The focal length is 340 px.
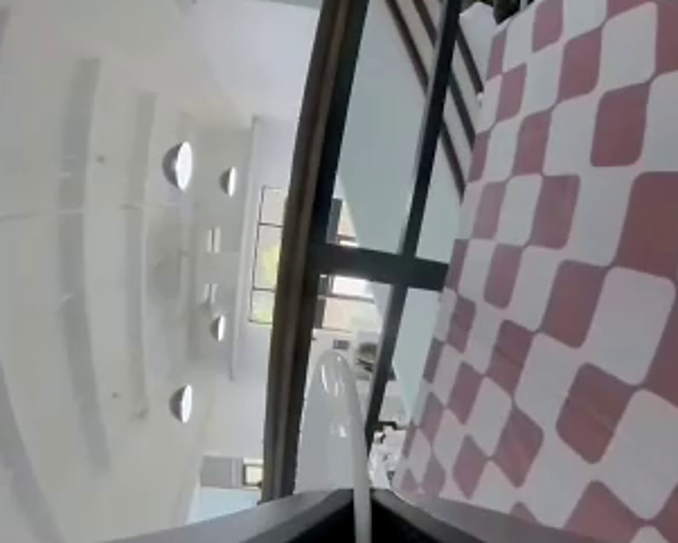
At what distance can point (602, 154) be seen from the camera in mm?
278

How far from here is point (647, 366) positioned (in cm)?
20.1

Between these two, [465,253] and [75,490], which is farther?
[75,490]

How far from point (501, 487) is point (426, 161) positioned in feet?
1.823

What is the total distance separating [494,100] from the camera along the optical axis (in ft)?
1.615

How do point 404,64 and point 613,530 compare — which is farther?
point 404,64

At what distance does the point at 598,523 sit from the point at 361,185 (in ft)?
6.490

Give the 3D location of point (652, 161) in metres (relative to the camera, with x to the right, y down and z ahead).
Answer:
(0.262, -0.103, 0.222)

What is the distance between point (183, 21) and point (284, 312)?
3552 millimetres

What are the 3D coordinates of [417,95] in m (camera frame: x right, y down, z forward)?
(0.467, -1.093, 1.991)

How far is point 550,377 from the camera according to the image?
305 millimetres

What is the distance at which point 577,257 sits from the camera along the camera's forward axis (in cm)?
29.9

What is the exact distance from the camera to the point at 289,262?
0.605m

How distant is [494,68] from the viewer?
0.498m

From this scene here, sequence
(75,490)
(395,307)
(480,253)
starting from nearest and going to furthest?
1. (480,253)
2. (395,307)
3. (75,490)

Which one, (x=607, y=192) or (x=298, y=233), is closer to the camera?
(x=607, y=192)

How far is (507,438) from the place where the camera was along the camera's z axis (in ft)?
1.133

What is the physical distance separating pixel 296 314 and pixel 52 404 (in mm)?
4213

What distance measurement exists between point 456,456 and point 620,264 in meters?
0.357

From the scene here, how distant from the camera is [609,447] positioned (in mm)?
214

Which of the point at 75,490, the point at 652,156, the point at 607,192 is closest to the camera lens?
the point at 652,156

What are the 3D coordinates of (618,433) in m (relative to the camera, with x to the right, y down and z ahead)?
(0.231, 0.129, 0.210)

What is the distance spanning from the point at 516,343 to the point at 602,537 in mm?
228
